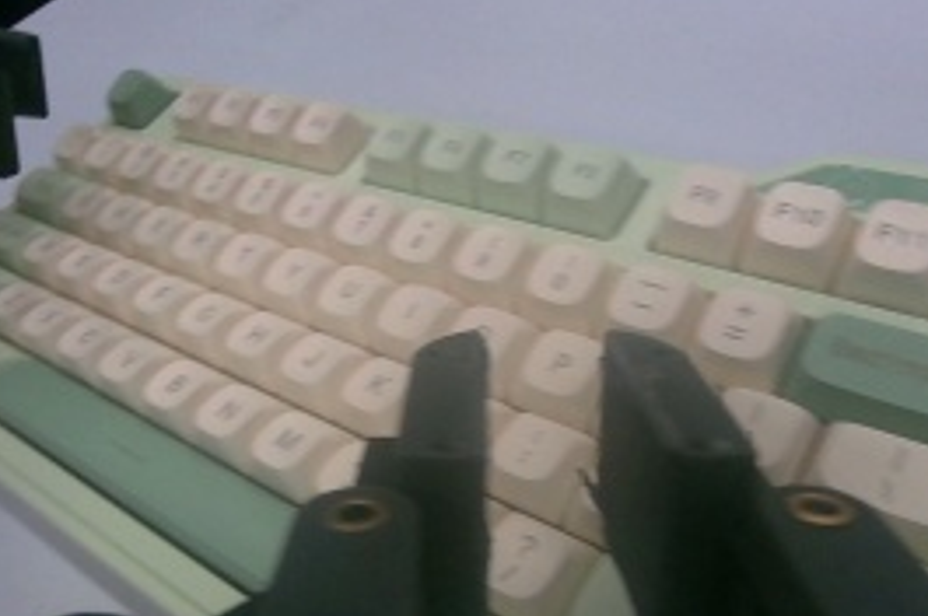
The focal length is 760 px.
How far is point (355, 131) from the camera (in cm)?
21.1
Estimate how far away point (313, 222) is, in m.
0.190
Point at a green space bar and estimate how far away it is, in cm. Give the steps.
Location: (225, 519)
Endpoints: (116, 502), (156, 433)
Span in pixels = sqrt((156 - 116)^2 + (502 - 433)^2) = 80 px
True span ≈ 1.7 cm
Depth = focal length * true span / span in pixels = 760 * 1.7 / 80 = 16.1 cm
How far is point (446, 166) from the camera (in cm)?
18.6
